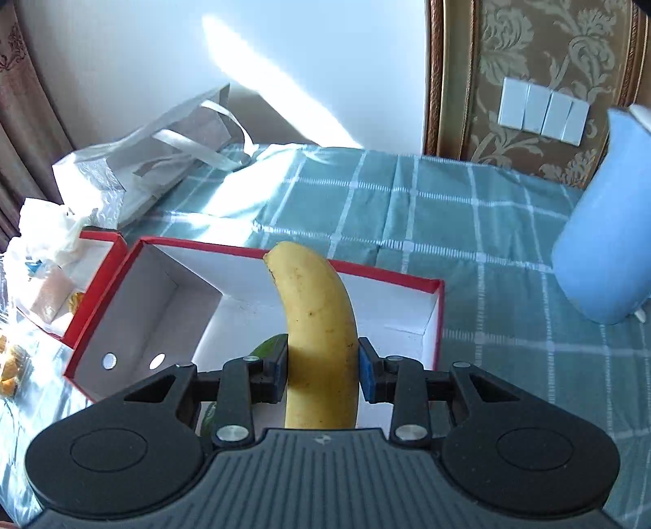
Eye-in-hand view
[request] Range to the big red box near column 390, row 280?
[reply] 0.233 m
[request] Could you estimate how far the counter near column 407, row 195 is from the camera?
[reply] 0.405 m
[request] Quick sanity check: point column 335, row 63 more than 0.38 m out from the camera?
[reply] yep
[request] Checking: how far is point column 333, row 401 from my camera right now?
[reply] 0.113 m
